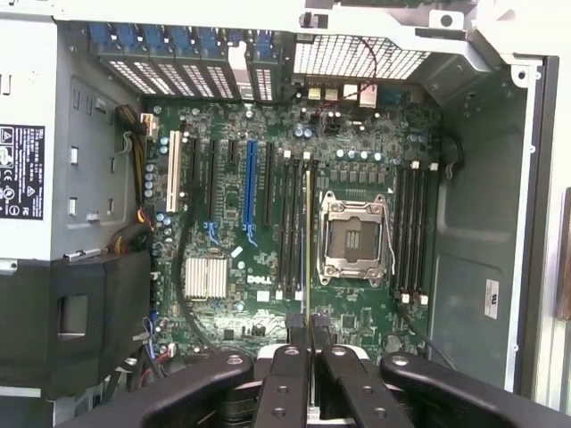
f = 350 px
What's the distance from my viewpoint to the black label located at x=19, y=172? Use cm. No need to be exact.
about 24 centimeters
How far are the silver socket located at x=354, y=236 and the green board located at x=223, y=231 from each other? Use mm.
about 144 millimeters
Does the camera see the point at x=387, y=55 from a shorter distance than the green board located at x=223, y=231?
yep
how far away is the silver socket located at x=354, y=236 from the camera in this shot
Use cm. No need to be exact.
about 39 centimeters
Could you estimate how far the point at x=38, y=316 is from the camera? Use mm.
about 242 millimeters
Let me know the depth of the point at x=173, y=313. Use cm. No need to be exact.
about 39 centimeters
